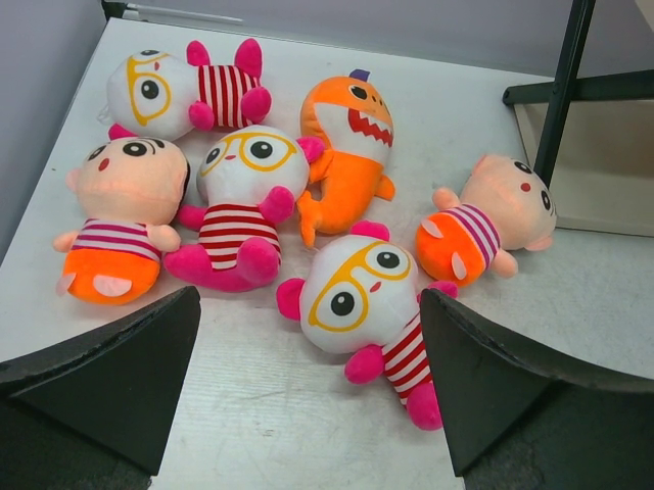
### Give me the depth of the shark located at x=354, y=143. Give it in cm. Digits only.
44.7

### Give the depth of point x=222, y=240 relative to the camera. Give it in cm. Digits only.
38.6

### Looking at this photo, what's the depth of point x=604, y=197? Give it in cm. Digits only.
51.9

### Is the distance from the camera to point x=556, y=46 smaller than the distance from the camera to point x=574, y=219? Answer yes or no.
no

### Based on this photo, what's the distance between the shark located at x=354, y=143 and point x=574, y=219? Give it in cm. Digits only.
29.8

### How far does point x=81, y=302 lie from the point of view of this shot? Give it in cm. Digits only.
39.8

